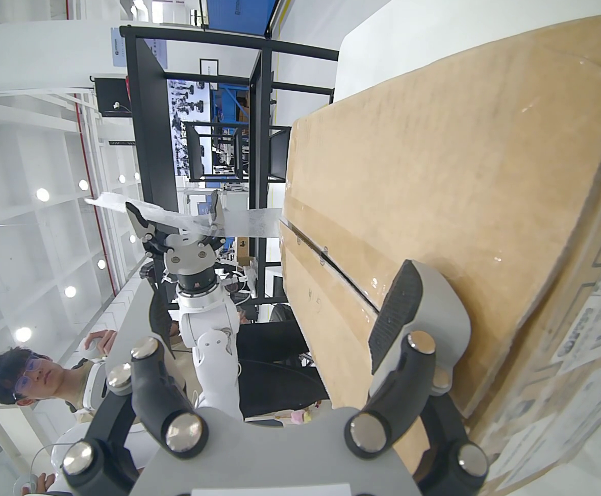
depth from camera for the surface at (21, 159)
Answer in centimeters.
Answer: 285.7 cm
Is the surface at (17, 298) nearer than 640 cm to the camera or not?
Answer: yes
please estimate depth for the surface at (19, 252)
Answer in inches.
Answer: 112.0 in
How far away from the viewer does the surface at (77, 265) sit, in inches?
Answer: 149.4 in
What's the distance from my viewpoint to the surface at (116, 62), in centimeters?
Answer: 232.3 cm
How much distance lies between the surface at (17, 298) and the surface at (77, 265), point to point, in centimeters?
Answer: 107.1 cm
